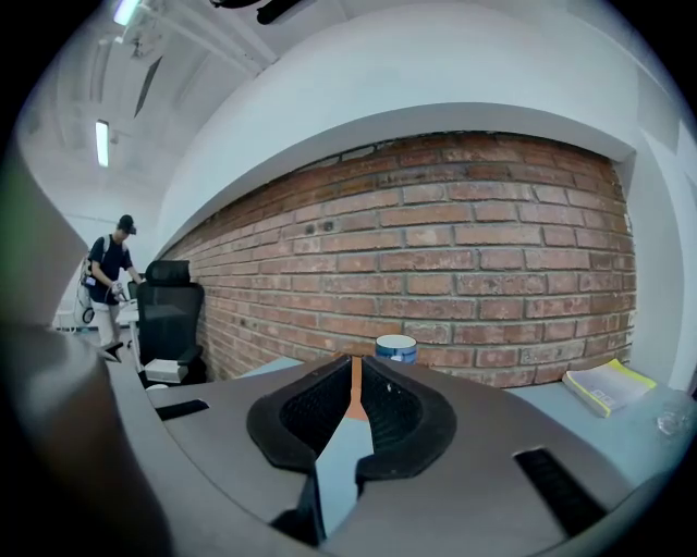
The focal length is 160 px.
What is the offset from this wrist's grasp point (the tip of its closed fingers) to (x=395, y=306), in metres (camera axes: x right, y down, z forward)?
(0.109, 0.018, 0.290)

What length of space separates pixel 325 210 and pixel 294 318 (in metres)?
0.363

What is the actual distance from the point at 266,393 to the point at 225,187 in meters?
0.825

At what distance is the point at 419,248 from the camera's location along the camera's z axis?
1.252 feet

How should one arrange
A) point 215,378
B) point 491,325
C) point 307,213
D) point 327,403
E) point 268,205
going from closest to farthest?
point 327,403, point 491,325, point 307,213, point 268,205, point 215,378

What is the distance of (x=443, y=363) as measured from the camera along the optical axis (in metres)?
0.343

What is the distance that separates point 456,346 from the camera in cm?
33.5

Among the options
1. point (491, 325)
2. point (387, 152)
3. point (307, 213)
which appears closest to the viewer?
point (491, 325)

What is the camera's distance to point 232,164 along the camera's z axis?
53.0cm

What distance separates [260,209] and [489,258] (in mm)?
813

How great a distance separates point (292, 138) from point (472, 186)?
20.25 inches

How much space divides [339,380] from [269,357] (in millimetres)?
637

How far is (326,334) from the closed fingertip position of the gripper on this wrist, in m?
0.391

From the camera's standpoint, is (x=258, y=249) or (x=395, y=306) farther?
(x=258, y=249)

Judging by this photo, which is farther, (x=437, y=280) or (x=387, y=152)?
(x=387, y=152)

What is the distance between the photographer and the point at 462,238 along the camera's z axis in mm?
341

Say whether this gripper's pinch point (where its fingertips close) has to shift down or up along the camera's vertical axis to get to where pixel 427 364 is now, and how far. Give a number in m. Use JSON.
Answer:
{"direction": "down", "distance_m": 0.162}

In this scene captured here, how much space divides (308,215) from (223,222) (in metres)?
0.649

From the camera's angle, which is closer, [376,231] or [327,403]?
[327,403]

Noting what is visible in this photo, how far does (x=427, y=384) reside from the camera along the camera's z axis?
0.070 metres

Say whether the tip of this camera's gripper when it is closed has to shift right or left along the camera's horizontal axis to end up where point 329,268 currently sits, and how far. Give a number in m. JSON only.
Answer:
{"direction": "left", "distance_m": 0.066}

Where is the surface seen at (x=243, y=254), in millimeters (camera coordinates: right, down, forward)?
(-501, -106, 655)

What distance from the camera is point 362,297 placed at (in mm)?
434

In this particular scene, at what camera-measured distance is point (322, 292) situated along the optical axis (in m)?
0.480

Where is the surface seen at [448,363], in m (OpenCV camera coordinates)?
(0.225, 0.209, 0.340)

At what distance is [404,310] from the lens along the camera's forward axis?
15.28 inches

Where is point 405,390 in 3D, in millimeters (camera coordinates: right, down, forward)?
(24, 53, 66)
